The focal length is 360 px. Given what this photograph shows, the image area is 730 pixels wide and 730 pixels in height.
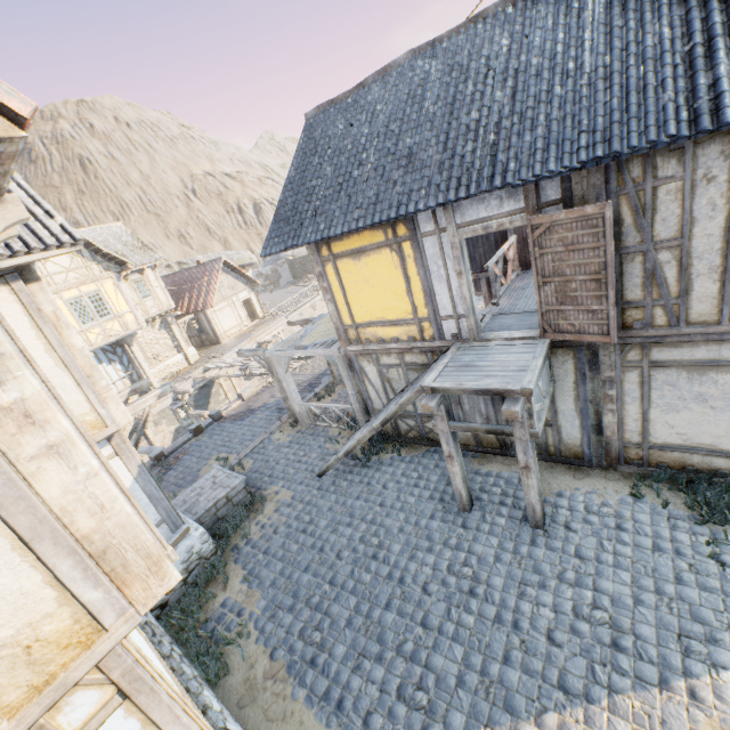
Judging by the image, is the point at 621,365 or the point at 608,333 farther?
the point at 621,365

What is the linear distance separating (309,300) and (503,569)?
3043 centimetres

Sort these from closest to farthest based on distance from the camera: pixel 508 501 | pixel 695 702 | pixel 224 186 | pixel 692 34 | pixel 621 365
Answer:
1. pixel 695 702
2. pixel 692 34
3. pixel 621 365
4. pixel 508 501
5. pixel 224 186

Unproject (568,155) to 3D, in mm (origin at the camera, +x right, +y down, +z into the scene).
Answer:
(2820, -2899, 5055)

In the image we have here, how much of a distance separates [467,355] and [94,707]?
21.8ft

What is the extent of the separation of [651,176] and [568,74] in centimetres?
204

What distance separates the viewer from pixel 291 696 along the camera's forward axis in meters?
5.56

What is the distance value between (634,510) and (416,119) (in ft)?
28.0

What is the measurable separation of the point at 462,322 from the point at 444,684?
6032mm

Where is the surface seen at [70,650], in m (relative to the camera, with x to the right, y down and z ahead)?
(-1.95, 1.89, 2.42)

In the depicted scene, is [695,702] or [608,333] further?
[608,333]

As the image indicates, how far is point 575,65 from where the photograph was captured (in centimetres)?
557

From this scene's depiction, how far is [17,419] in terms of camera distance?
219 cm

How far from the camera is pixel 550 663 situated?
16.4 ft

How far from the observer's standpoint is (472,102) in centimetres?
659

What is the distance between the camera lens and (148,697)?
9.65 ft

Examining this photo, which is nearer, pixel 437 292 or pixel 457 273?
pixel 457 273

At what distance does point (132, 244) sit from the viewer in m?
23.7

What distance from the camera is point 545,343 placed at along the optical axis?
6.60m

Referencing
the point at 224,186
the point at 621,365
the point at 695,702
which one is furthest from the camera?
the point at 224,186

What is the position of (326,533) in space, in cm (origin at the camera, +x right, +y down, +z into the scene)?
(-86, 380, 823)

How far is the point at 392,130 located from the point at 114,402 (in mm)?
7650

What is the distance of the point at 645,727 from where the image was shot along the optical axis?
4.21 metres
